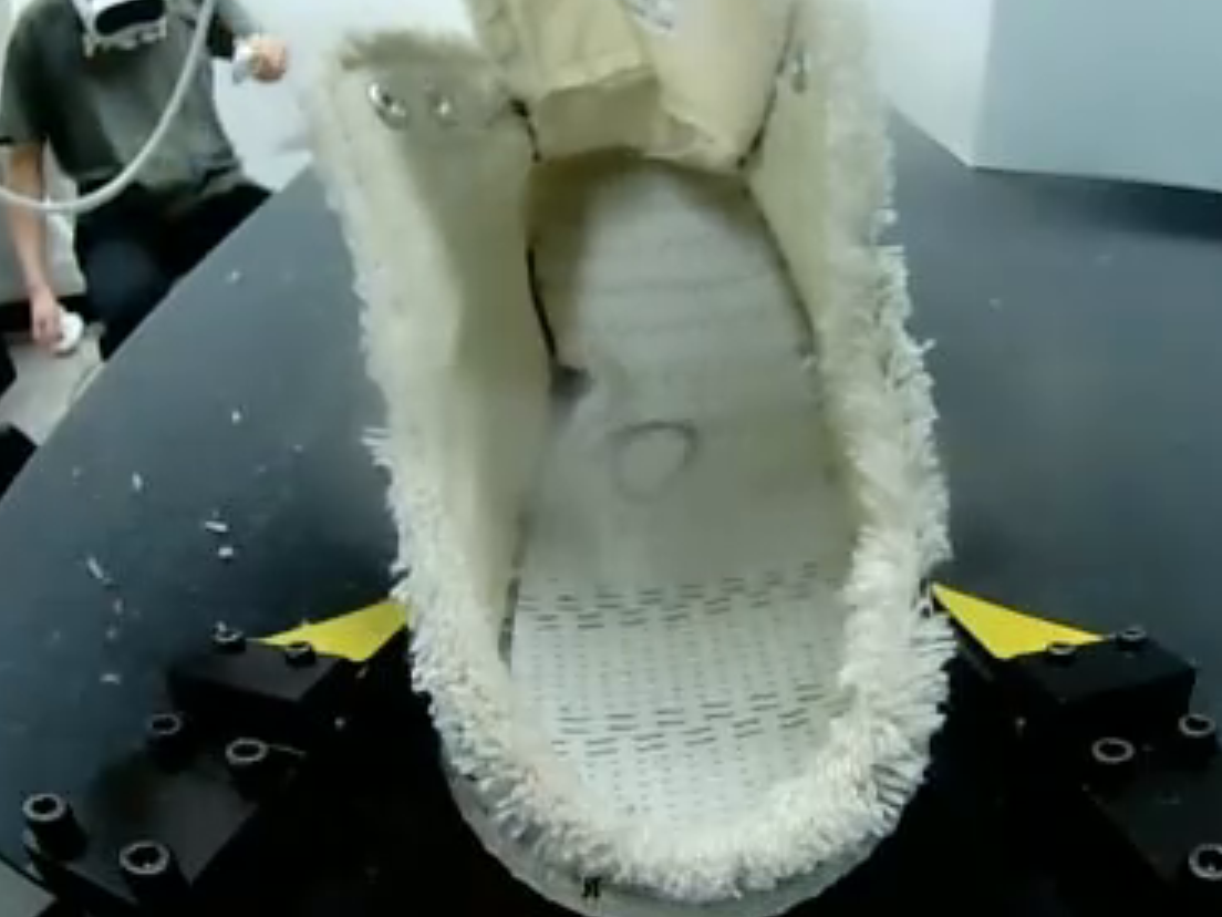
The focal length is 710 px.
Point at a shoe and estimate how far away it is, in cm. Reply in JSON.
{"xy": [612, 201], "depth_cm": 18.4}
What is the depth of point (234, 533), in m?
0.134
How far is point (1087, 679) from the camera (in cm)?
6.6
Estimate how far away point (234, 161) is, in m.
1.064
